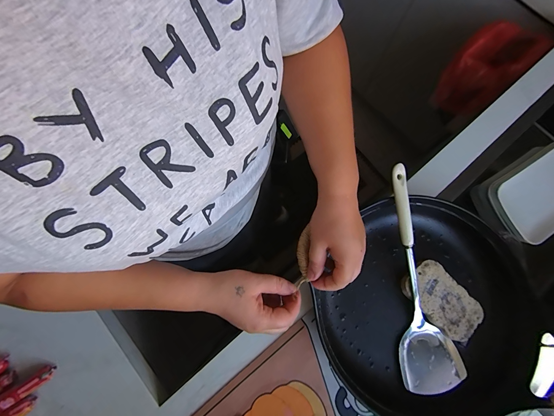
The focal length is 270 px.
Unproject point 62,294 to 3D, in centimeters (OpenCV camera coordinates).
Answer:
(-22.4, 9.0, 28.8)

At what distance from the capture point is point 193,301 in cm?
31.7

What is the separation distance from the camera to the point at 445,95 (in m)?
0.701

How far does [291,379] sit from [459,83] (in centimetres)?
75.8

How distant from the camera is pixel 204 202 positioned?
23.6 cm

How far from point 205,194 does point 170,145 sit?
0.054 m

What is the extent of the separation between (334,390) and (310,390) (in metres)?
0.037

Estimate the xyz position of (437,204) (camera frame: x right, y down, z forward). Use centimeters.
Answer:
(26.1, -0.6, 44.7)

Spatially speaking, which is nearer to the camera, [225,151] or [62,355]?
[225,151]

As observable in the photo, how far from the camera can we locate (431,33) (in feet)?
2.922

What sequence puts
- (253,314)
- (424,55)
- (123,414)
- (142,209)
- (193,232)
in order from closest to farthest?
1. (142,209)
2. (193,232)
3. (253,314)
4. (123,414)
5. (424,55)

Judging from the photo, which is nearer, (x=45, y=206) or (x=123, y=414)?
(x=45, y=206)

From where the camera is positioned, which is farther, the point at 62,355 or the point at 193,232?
the point at 62,355

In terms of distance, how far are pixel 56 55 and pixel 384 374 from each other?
515mm

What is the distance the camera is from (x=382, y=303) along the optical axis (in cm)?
45.3

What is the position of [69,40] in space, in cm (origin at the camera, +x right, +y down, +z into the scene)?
(-9.7, -7.8, 12.8)

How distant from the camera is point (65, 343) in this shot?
0.436 m

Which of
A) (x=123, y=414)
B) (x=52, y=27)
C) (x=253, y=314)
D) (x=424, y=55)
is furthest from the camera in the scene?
(x=424, y=55)

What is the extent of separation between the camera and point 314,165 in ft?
1.141

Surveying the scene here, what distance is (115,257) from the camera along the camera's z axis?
0.664 ft

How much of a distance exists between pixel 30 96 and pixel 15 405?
489 millimetres

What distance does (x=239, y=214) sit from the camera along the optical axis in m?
0.416

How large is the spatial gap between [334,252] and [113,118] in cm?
26.1
